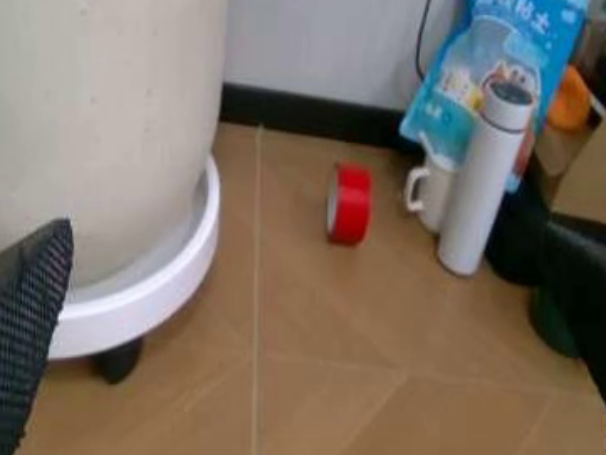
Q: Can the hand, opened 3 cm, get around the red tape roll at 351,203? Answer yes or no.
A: no
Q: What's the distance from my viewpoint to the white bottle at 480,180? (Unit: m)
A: Depth: 0.786 m.
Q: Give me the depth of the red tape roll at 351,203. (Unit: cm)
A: Somewhere near 81.8 cm.
